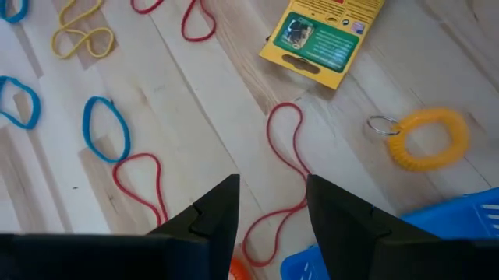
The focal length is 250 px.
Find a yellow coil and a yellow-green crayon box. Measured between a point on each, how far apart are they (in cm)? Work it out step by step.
Yellow coil: pixel (439, 115), depth ≈ 19.0 cm
Yellow-green crayon box: pixel (314, 43), depth ≈ 20.8 cm
Difference across the image ≈ 10.9 cm
Depth difference = 20.8 − 19.0 = 1.8 cm
Total distance = √(difference across the image² + depth difference²) = √(10.9² + 1.8²) = 11.0 cm
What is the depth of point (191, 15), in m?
0.247
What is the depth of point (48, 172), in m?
0.254
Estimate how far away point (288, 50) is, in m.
0.211
